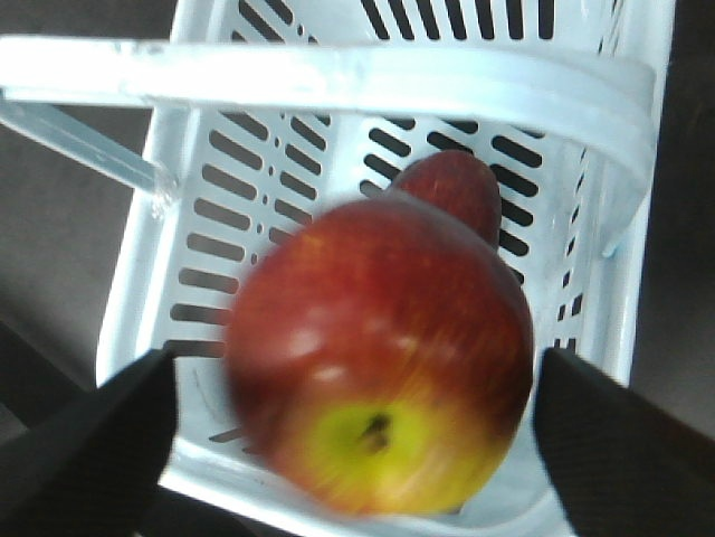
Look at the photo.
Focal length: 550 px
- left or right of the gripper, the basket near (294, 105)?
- left
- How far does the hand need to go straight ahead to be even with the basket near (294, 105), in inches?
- 0.6 in
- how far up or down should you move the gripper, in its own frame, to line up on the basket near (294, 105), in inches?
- 2.3 in up
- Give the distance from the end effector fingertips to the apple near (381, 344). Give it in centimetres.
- 2.1 cm
